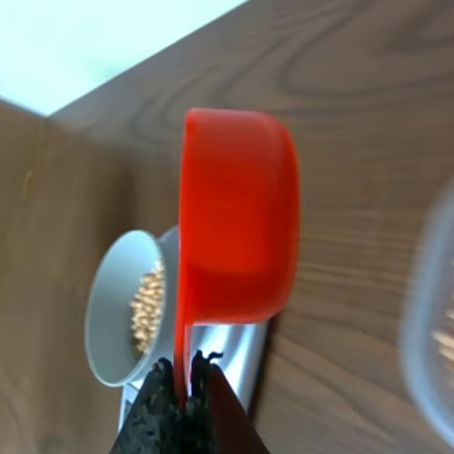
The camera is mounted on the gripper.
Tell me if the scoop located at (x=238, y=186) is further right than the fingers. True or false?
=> true
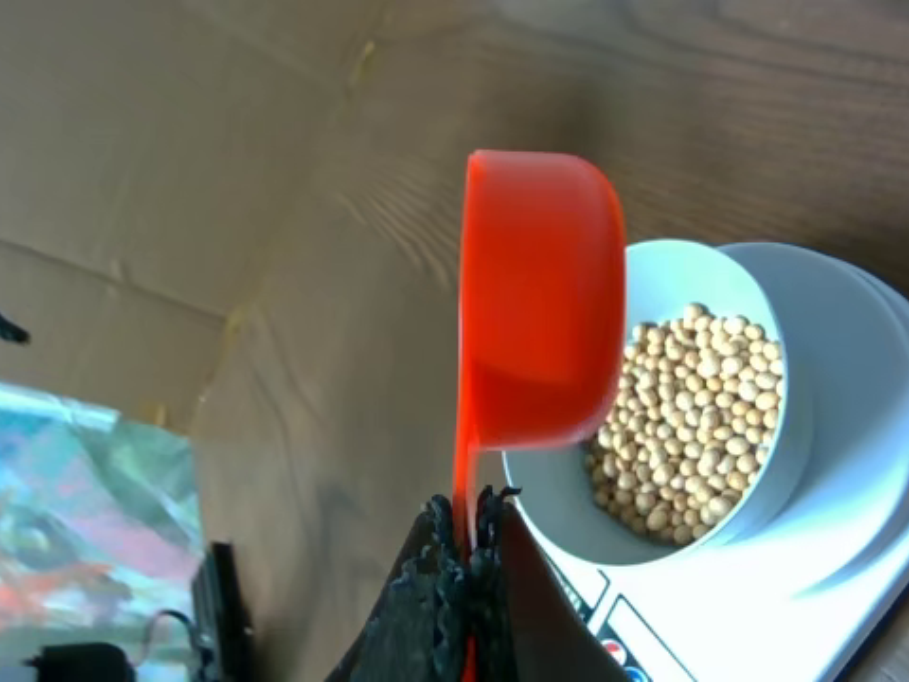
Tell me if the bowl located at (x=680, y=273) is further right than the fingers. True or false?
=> true
